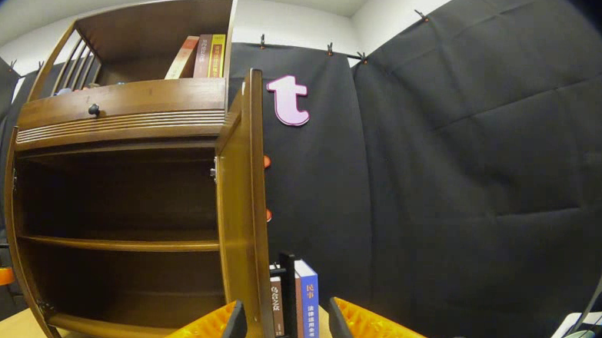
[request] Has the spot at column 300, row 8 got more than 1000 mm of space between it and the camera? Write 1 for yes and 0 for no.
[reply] 1
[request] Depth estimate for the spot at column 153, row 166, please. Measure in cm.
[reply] Approximately 69.9 cm.
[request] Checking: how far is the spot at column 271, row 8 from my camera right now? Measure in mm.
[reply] 1997 mm, roughly.
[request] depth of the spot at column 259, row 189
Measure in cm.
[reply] The camera is 19.1 cm from the spot at column 259, row 189.
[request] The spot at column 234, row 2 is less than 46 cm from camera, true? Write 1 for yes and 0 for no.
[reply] 0
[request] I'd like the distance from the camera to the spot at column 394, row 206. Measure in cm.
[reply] The spot at column 394, row 206 sits about 104.2 cm away.
